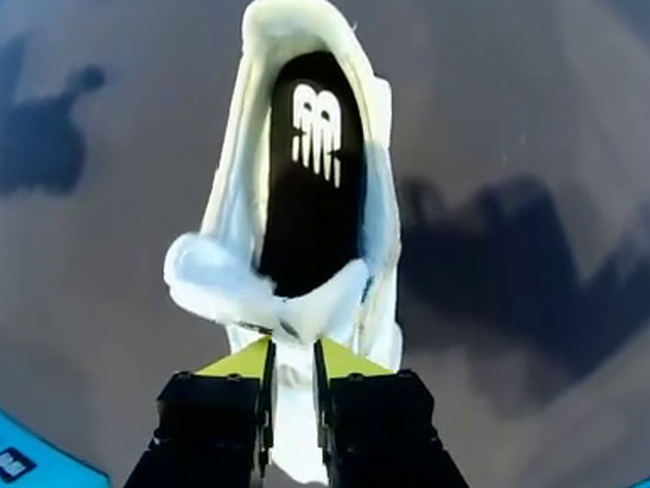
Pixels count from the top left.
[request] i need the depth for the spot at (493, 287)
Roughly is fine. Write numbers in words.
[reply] Nine inches.
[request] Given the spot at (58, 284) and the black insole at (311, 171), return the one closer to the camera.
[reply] The black insole at (311, 171).
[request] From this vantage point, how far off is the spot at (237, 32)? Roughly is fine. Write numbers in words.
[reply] Nine inches.
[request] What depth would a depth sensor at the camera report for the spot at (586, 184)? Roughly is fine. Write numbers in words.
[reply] Nine inches.
